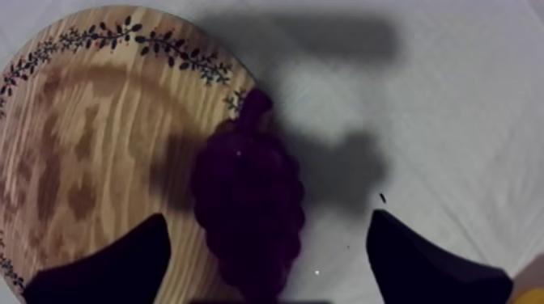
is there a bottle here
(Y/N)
N.
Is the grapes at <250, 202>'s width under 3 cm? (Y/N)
N.
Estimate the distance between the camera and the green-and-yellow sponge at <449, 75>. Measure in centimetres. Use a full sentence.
I don't see the green-and-yellow sponge anywhere in the frame.
